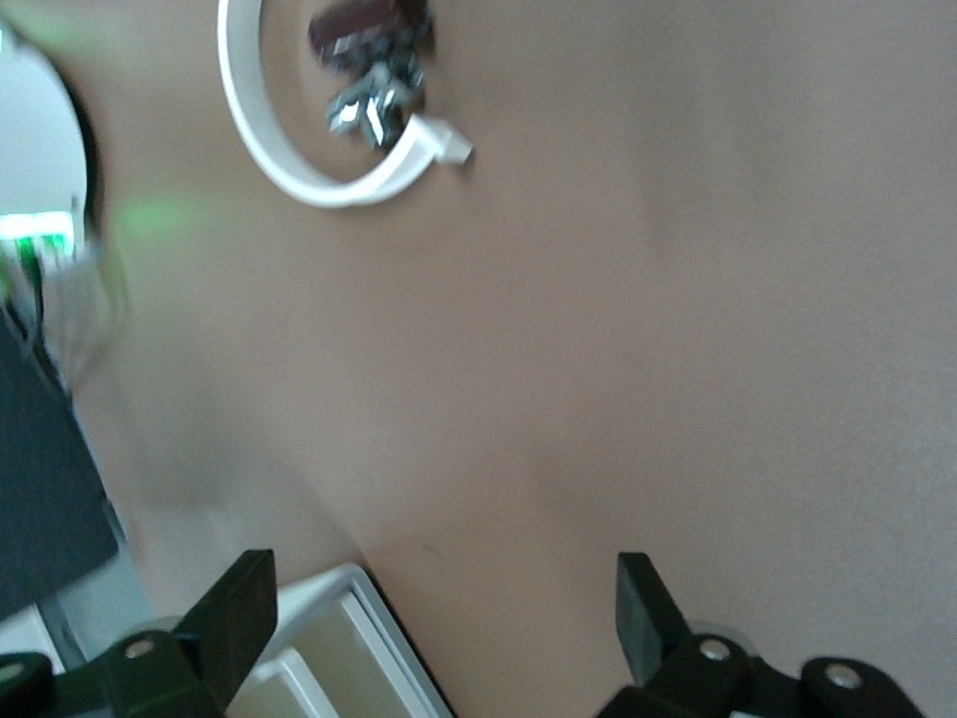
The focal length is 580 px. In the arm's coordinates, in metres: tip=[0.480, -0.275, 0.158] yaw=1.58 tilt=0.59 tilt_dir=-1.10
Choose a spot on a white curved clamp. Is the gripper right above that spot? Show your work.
White curved clamp: at (429, 141)
Spot straight below the gripper: (625, 392)
Gap right in the image ≈ -0.098 m
Gap up in the image ≈ 0.124 m
Image right, in the arm's axes = (cos(yaw), sin(yaw)) = (cos(1.58), sin(1.58)) = (-0.009, 1.000)
Image up, in the arm's axes = (-sin(yaw), cos(yaw)) = (-1.000, -0.009)
Move = gap right × image right + gap up × image up = -0.098 × (-0.009, 1.000) + 0.124 × (-1.000, -0.009) = (-0.123, -0.099) m
Goal = tip + move = (0.480, -0.275) + (-0.123, -0.099) = (0.357, -0.374) m
Distance to move = √((-0.123)² + (-0.099)²) = 0.158 m
Lined up (within 0.02 m)? 0.158 ≥ 0.02, so no
